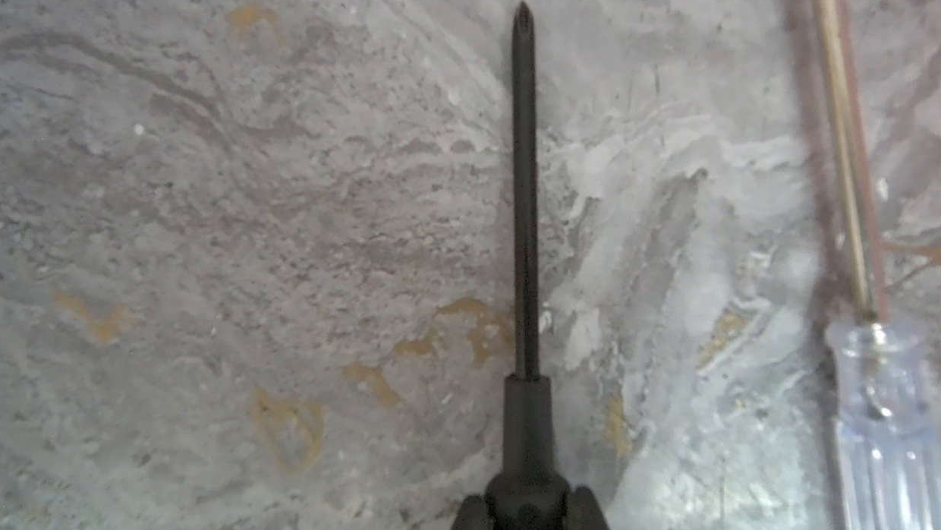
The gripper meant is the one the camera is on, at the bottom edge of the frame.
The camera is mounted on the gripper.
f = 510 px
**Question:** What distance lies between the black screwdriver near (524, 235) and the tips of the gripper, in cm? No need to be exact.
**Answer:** approximately 5 cm

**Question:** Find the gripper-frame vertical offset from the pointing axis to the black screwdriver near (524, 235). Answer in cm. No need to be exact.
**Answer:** 4 cm up

